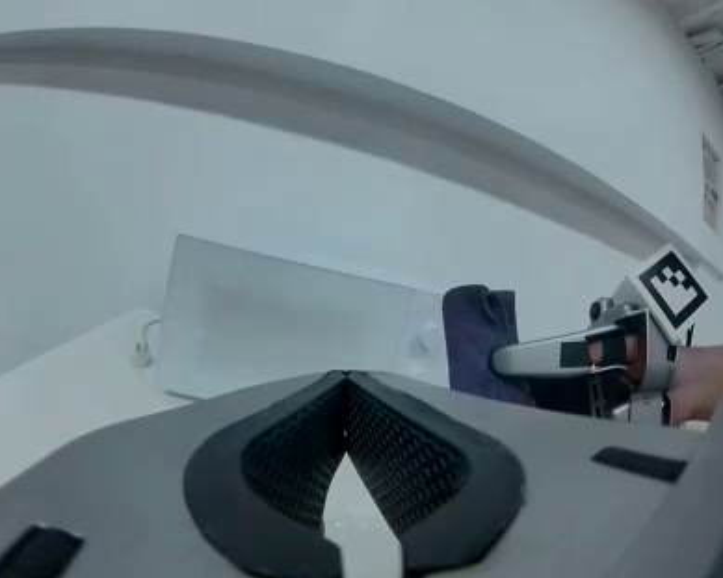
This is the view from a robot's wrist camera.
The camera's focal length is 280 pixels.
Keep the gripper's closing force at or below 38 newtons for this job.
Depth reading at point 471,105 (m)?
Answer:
~0.641 meters.
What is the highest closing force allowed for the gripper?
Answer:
38 newtons
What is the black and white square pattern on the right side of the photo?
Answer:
A square marker tag
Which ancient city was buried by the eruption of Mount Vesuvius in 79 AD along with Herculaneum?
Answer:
Pompeii
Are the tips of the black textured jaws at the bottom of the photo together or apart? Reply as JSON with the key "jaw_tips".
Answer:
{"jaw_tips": "together"}
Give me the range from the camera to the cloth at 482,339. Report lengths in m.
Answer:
~0.239 meters.
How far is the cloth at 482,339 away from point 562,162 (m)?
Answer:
~0.902 meters.
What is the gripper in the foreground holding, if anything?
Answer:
The foreground gripper is not holding anything.
